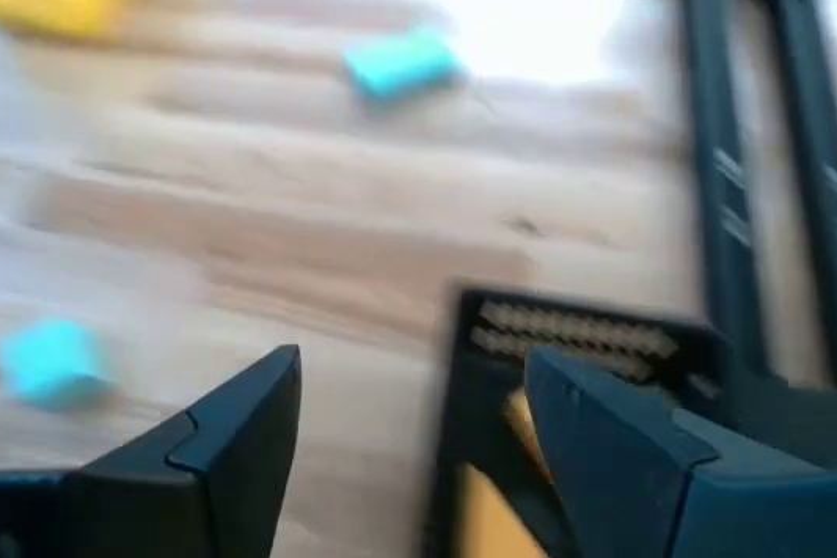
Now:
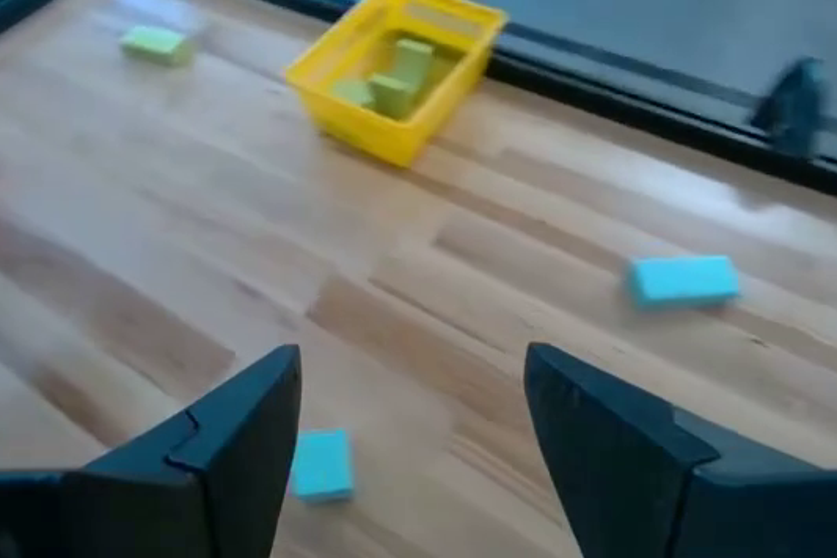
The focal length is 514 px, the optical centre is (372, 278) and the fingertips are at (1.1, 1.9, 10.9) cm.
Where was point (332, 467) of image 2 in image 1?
[63, 360]
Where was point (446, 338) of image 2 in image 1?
[184, 198]
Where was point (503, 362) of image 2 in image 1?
[249, 201]
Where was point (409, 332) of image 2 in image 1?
[140, 205]
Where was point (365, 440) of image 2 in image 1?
[115, 328]
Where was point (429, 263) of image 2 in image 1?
[149, 129]
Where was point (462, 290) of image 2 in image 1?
[191, 145]
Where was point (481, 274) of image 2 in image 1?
[209, 123]
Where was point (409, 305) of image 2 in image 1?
[135, 178]
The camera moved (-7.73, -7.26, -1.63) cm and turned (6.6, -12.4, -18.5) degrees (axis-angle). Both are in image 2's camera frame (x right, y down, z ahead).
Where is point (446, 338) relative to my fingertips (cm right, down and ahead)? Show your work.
In image 1: (184, 198)
Lens distortion: small
With the camera's turn undone = (184, 198) rotated by (-6.6, 12.4, 18.5) degrees = (326, 225)
Disparity in x = 326 − 446 = -120 px
Pixels from centre = 326 − 372 = -46 px
Depth = (focal length × move right − pixels from centre × move ahead) / disparity = (514 × (-7.73) − (-46) × (-1.63)) / (-120) = (-3973.22 − 74.98) / (-120) = -4048.2 / (-120) = 33.7 cm
Right of the camera = (x − centre x) × depth / focal length = (446 − 372) × 33.7 / 514 = 4.9 cm
Down from the camera = (y − centre y) × depth / focal length = (338 − 278) × 33.7 / 514 = 3.9 cm
Offset = (right, down, depth) − fingertips = (4.9, 3.9, 33.7) − (1.1, 1.9, 10.9) = (3.8, 2.0, 22.8) cm
Between the fingers? no
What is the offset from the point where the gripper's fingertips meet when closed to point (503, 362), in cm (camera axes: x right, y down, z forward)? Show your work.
In image 1: (249, 201)
Lens distortion: small
With the camera's turn undone = (249, 201) rotated by (-6.6, 12.4, 18.5) degrees = (382, 245)
Disparity in x = 382 − 503 = -121 px
Pixels from centre = 382 − 372 = 10 px
Depth = (focal length × move right − pixels from centre × move ahead) / disparity = (514 × (-7.73) − 10 × (-1.63)) / (-121) = (-3973.22 − (-16.3)) / (-121) = -3956.92 / (-121) = 32.7 cm
Right of the camera = (x − centre x) × depth / focal length = (503 − 372) × 32.7 / 514 = 8.3 cm
Down from the camera = (y − centre y) × depth / focal length = (362 − 278) × 32.7 / 514 = 5.3 cm
Offset = (right, down, depth) − fingertips = (8.3, 5.3, 32.7) − (1.1, 1.9, 10.9) = (7.2, 3.4, 21.8) cm
Between the fingers? no
